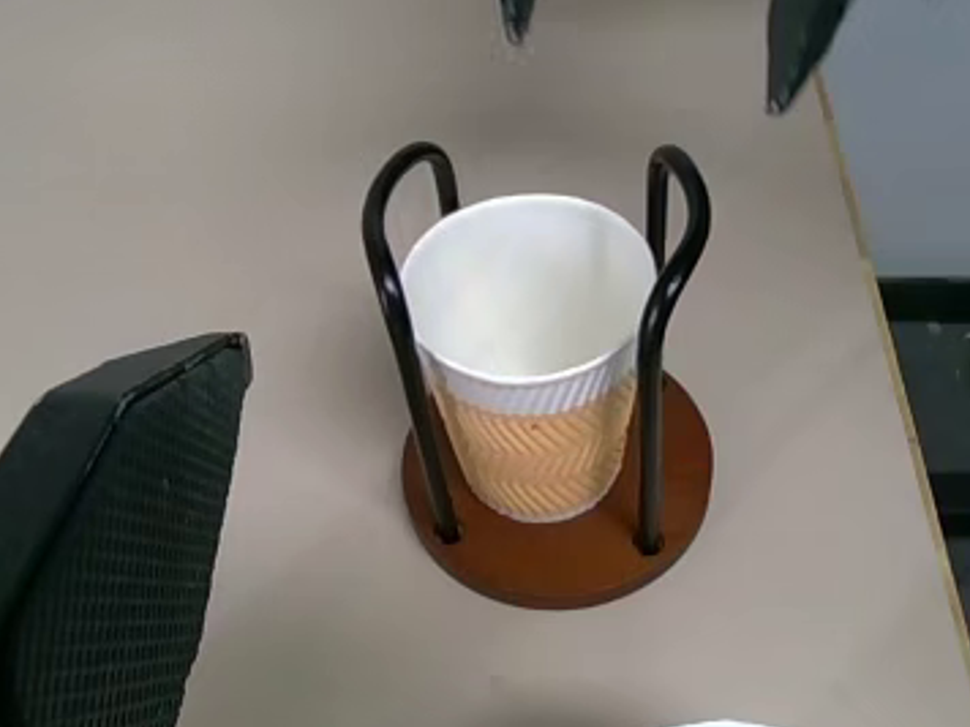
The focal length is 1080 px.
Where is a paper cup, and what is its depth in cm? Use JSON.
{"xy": [529, 289], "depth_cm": 33.1}
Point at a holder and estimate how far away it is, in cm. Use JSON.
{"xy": [589, 556], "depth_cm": 33.4}
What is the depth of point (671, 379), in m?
0.378
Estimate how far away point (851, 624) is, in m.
0.319
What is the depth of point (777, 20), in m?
0.257
